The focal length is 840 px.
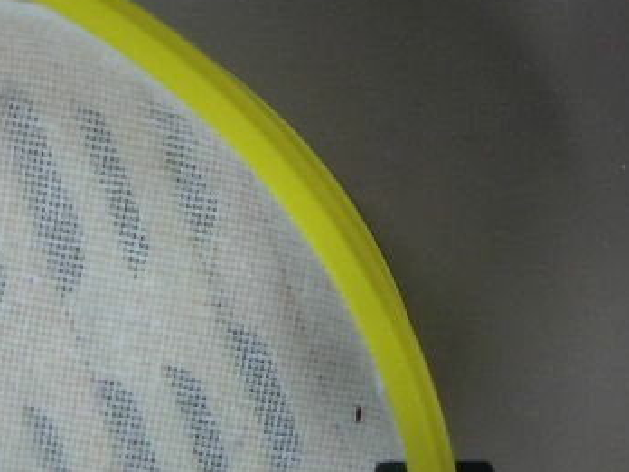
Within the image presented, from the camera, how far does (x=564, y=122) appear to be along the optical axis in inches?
9.74

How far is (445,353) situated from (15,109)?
0.458ft

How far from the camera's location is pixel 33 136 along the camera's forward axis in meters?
0.192

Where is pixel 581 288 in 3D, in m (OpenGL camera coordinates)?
(0.081, -0.016, -0.250)

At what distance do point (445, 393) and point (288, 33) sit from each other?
11.9 centimetres

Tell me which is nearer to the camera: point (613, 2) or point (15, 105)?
point (15, 105)

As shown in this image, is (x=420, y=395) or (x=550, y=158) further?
(x=550, y=158)

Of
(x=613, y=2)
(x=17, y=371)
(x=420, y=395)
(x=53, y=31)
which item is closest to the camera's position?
(x=420, y=395)

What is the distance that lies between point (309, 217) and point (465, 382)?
0.144 meters

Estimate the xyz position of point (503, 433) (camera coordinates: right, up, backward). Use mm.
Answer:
(58, -60, -255)

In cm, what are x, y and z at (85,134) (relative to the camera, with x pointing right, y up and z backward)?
(-5.1, 2.3, -19.0)

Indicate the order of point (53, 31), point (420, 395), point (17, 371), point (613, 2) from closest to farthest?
1. point (420, 395)
2. point (53, 31)
3. point (17, 371)
4. point (613, 2)

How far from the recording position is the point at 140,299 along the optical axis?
7.75 inches

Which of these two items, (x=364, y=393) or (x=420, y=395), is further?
(x=364, y=393)

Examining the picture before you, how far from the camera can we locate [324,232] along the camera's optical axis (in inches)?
4.97

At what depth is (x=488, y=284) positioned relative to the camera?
9.92 inches

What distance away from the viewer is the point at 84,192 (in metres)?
0.193

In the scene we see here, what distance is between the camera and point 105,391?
20.4 cm

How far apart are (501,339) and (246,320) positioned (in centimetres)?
9.5

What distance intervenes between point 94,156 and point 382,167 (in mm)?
93

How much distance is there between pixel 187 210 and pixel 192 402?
0.149 ft

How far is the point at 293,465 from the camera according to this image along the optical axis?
0.195 meters

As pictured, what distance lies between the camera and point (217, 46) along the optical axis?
0.828ft
